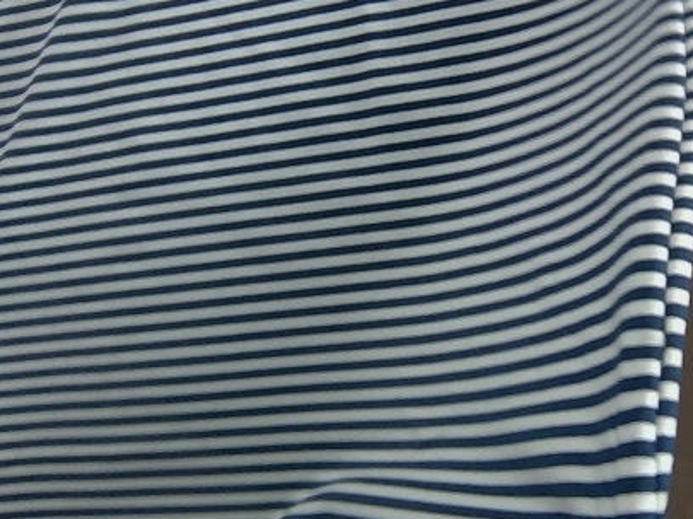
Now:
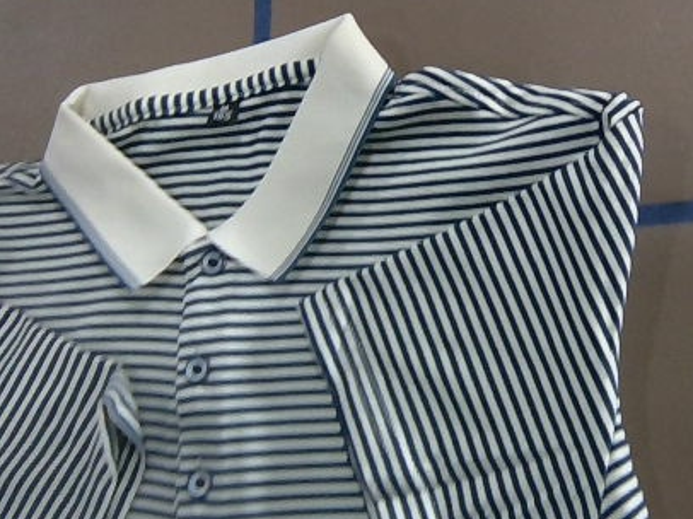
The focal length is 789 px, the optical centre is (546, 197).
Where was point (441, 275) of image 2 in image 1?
out of view
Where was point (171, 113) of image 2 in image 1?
out of view
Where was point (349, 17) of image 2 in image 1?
out of view
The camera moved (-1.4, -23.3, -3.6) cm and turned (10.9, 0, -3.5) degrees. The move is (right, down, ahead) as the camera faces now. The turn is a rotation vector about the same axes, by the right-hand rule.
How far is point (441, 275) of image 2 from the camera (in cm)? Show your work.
Same point in image 1: out of view, so can't triangulate
Depth ≈ 33.8 cm
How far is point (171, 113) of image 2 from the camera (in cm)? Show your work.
Same point in image 1: out of view, so can't triangulate
Depth ≈ 40.0 cm
